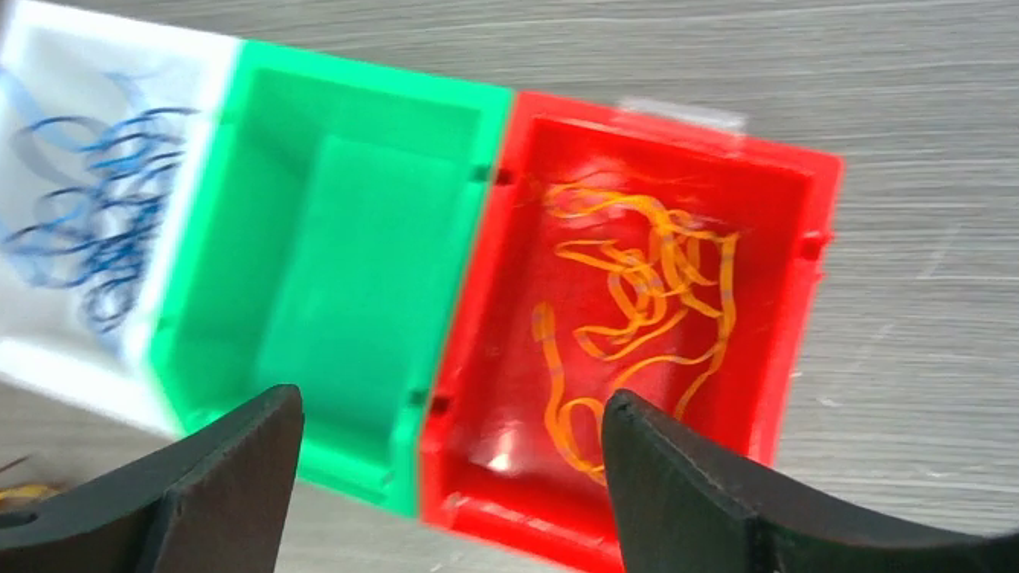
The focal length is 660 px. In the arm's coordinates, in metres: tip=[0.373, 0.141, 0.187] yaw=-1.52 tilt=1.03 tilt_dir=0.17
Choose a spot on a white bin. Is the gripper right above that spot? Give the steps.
White bin: at (61, 46)
Spot straight below the gripper: (521, 411)
Offset right in the picture ≈ -0.207 m
Offset up in the picture ≈ 0.170 m
Picture right, in the arm's axes = (cos(yaw), sin(yaw)) = (cos(-1.52), sin(-1.52)) = (0.051, -0.999)
Picture up, in the arm's axes = (-sin(yaw), cos(yaw)) = (0.999, 0.051)
Move = offset right × picture right + offset up × picture up = -0.207 × (0.051, -0.999) + 0.170 × (0.999, 0.051) = (0.159, 0.215) m
Goal = tip + move = (0.373, 0.141) + (0.159, 0.215) = (0.532, 0.356) m
Length of the move = √(0.159² + 0.215²) = 0.267 m
Lined up (within 0.02 m)? 0.267 ≥ 0.02, so no
